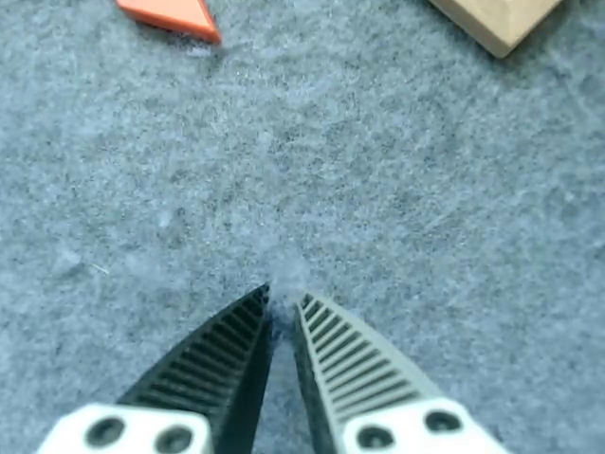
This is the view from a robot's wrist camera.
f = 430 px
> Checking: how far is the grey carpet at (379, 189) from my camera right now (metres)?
It's roughly 0.132 metres from the lens.
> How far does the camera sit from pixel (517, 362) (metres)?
About 0.124 metres.
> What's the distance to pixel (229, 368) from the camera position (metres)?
About 0.094 metres.
